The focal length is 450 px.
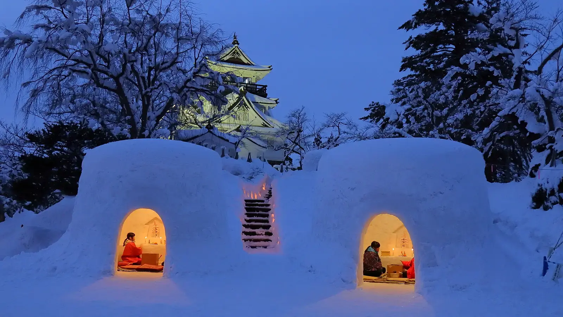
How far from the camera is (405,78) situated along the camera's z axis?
21109 mm

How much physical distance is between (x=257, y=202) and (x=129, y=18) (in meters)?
6.94

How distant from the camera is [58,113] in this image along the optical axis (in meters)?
13.8

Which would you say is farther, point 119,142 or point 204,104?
point 204,104

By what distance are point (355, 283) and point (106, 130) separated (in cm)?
961

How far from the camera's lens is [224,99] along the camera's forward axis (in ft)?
49.0

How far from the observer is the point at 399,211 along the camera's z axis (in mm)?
7516

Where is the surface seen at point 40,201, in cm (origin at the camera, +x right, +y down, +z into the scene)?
(-749, 135, 1394)

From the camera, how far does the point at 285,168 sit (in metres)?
23.0

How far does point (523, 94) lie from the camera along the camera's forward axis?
11594mm

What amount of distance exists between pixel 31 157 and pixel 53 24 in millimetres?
3780

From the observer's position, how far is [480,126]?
15.9 m

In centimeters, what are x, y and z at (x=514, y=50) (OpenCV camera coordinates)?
(663, -308, 1272)

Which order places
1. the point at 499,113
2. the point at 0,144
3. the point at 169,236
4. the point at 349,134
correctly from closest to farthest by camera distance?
1. the point at 169,236
2. the point at 499,113
3. the point at 0,144
4. the point at 349,134

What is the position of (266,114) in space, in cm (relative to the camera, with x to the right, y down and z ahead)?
(-106, -319, 3262)

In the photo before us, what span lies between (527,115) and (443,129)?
15.9 feet

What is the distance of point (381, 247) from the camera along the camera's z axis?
10500 millimetres

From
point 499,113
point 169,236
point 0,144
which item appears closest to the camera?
point 169,236

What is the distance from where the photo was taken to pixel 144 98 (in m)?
14.2

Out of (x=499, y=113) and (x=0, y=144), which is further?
(x=0, y=144)

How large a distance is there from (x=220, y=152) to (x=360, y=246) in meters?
11.9

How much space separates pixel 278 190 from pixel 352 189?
16.5ft
